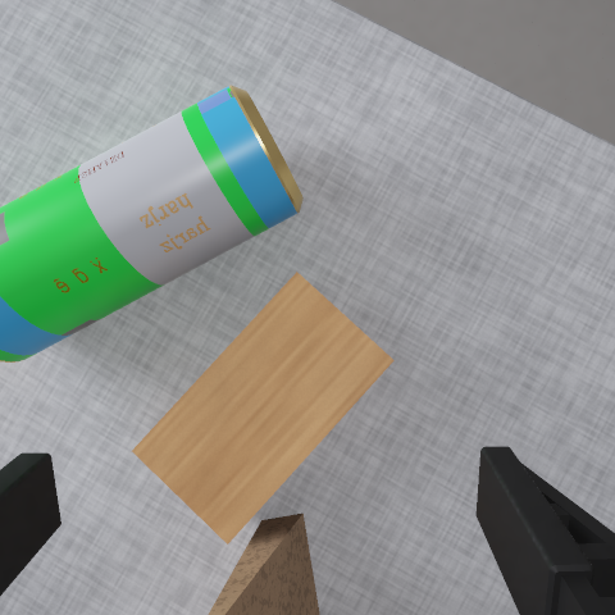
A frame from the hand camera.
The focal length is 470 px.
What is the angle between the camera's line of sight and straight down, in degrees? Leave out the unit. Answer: 8
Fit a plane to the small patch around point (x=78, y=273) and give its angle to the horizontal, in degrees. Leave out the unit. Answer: 38
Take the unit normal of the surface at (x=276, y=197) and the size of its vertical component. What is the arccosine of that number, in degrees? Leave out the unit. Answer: 61
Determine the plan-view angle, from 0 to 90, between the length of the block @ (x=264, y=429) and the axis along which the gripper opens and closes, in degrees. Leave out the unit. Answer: 47
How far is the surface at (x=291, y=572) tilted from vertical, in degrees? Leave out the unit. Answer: 10
